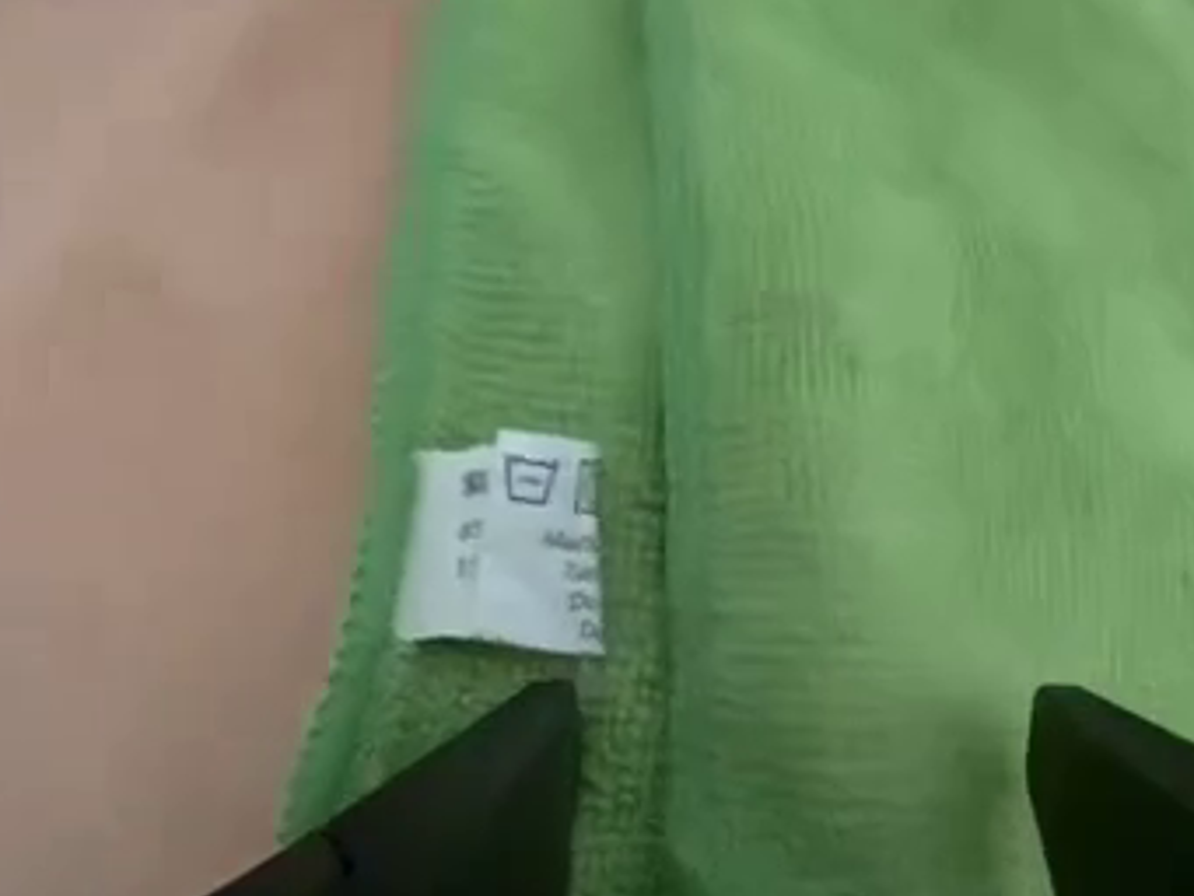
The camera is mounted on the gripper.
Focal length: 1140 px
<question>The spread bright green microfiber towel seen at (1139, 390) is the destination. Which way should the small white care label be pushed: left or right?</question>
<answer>right</answer>
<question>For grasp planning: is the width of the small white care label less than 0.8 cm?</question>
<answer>No</answer>
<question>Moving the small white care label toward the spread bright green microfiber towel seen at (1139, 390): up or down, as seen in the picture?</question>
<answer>up</answer>
